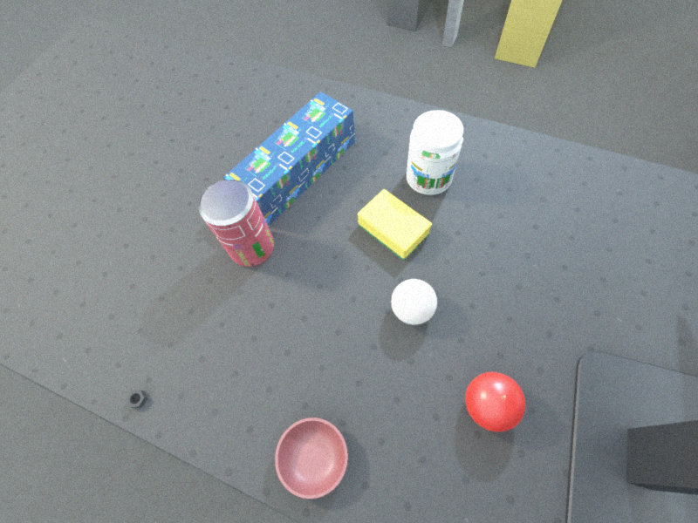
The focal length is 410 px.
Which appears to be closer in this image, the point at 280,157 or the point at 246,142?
the point at 280,157

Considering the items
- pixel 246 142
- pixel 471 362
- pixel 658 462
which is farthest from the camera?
pixel 246 142

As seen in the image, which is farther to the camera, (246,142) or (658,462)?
(246,142)

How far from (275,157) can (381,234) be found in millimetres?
187

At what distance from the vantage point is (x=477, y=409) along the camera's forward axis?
1.456 ft

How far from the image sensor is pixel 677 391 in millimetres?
473

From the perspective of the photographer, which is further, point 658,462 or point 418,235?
point 418,235

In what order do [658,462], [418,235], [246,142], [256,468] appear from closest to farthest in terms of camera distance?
1. [658,462]
2. [256,468]
3. [418,235]
4. [246,142]

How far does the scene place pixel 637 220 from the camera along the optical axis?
0.58m

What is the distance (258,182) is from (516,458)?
0.47 meters

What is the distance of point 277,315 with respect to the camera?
0.55m

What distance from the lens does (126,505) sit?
41.21 inches

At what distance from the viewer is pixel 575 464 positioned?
44.8 centimetres

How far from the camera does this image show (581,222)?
0.59 meters

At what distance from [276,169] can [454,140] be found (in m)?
0.24

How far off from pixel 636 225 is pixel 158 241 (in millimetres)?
690

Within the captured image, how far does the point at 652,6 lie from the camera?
1.75 meters

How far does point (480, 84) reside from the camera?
1610mm

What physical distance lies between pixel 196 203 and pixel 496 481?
553 mm

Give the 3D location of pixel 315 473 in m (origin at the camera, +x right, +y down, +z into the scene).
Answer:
(-0.038, 0.239, 0.464)

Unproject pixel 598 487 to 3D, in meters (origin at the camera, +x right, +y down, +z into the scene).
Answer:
(0.264, 0.240, 0.437)

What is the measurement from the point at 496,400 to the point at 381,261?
233 mm

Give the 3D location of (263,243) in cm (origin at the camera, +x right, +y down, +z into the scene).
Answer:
(-11.5, -2.4, 55.3)
